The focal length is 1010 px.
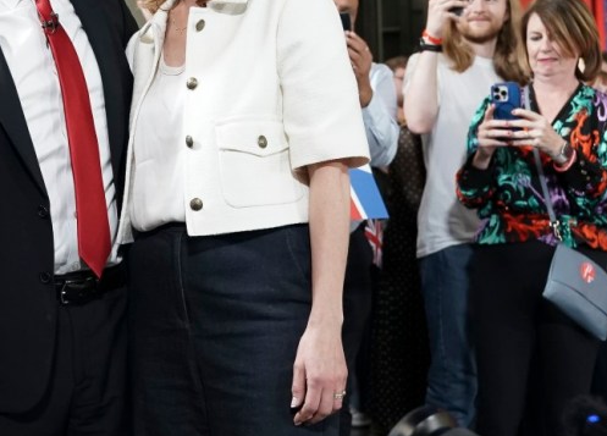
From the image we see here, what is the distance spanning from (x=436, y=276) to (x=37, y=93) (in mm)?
1658

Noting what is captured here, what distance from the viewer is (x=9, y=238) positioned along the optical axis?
5.12 feet

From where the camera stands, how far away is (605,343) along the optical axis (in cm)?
369

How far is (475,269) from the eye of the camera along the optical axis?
2.62 meters

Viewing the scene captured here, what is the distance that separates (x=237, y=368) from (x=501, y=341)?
1210 millimetres

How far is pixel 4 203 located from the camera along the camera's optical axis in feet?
5.14

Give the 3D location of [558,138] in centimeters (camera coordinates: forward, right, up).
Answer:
(245, 63, 20)

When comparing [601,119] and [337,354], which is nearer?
[337,354]

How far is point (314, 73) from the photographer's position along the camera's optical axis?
4.95ft

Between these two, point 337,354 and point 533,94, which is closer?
point 337,354

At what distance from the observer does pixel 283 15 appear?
1.54 meters

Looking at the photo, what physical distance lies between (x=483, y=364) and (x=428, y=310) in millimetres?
562

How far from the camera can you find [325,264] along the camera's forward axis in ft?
4.85

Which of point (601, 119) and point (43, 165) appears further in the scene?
point (601, 119)

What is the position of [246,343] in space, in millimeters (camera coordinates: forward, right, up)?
(1480, -83, -183)

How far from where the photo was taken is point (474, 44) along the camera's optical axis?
298 centimetres

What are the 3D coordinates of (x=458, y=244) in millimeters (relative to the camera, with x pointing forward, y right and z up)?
(2937, 456, -79)

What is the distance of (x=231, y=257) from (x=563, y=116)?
54.4 inches

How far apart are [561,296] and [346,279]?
20.1 inches

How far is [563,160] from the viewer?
97.0 inches

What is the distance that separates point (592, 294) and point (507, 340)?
256mm
